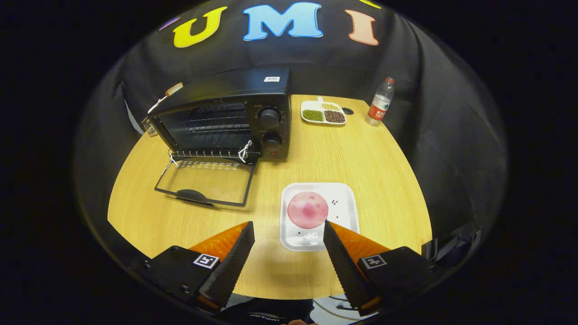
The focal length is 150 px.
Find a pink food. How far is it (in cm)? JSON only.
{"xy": [307, 210], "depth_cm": 27.9}
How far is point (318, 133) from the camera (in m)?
0.450
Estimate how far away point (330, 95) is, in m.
0.651
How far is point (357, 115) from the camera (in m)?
0.537
